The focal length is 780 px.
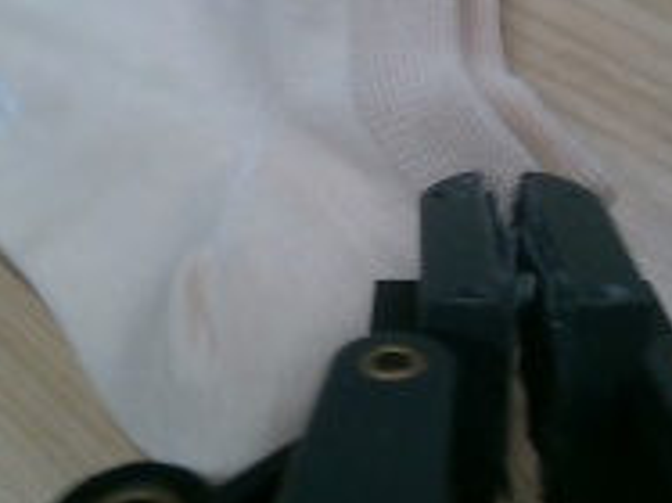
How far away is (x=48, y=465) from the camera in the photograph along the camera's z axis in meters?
0.127

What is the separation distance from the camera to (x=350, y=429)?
64mm

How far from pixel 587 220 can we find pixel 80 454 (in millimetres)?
80

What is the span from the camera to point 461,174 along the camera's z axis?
0.342 ft

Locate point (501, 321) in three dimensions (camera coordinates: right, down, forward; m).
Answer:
(0.016, 0.007, 0.076)

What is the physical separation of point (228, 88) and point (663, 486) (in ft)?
0.308

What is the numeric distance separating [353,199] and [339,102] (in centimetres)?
1.6

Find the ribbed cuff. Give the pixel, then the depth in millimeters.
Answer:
(418, 37), 113 millimeters

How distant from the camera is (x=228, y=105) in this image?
129 millimetres

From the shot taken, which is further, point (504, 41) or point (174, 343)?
point (504, 41)

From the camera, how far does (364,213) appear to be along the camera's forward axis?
10.8 centimetres

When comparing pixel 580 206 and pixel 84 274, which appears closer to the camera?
pixel 580 206

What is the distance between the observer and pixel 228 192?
11.8 centimetres

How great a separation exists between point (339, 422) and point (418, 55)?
65mm

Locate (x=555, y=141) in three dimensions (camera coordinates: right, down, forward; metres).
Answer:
(0.032, -0.016, 0.109)

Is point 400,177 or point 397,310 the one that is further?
point 400,177

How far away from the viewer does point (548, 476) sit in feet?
0.258

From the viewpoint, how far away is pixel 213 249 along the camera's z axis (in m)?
0.113
